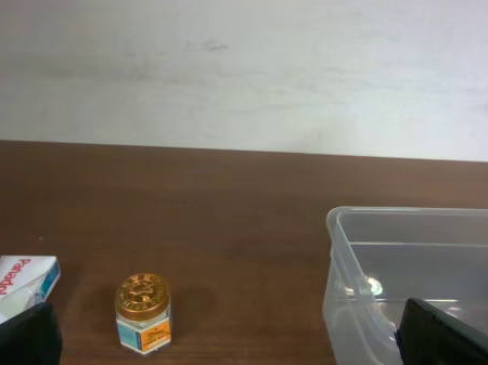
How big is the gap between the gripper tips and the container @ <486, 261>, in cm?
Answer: approx 30.9 cm
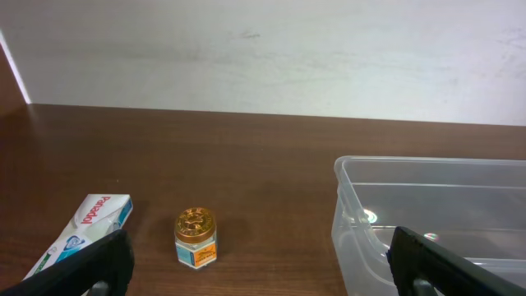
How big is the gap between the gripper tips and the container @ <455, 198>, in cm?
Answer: approx 30.9 cm
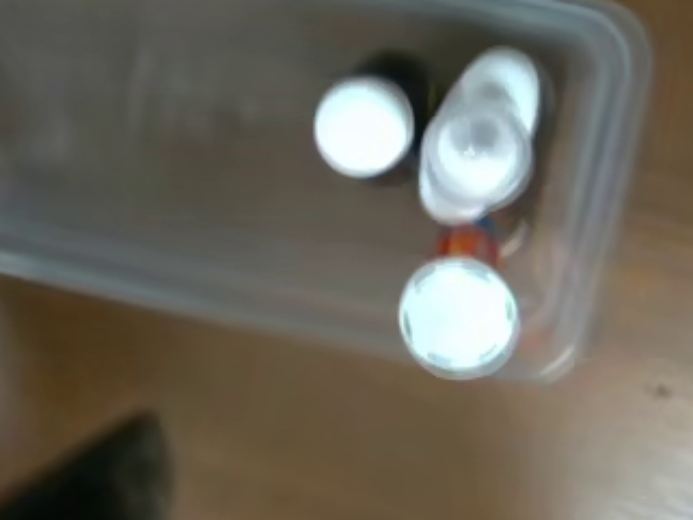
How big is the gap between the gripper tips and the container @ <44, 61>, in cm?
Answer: approx 32.9 cm
